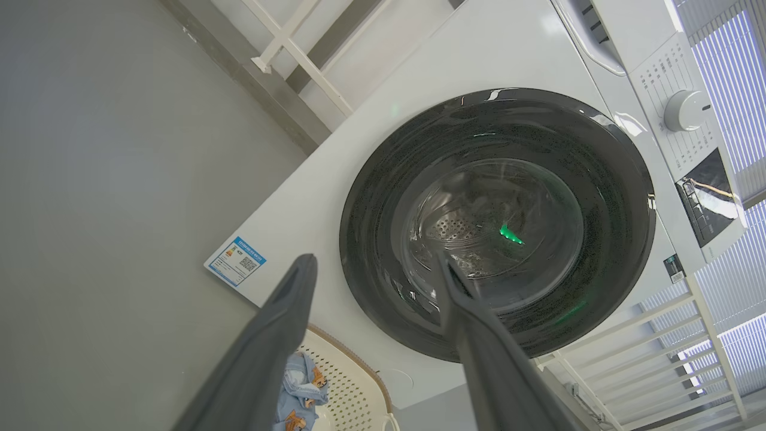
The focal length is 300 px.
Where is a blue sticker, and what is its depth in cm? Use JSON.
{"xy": [237, 261], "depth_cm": 53.2}
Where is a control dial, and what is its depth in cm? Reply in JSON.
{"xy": [687, 106], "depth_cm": 35.2}
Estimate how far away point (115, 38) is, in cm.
75.6
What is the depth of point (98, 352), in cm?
38.1
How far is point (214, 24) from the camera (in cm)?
107.4
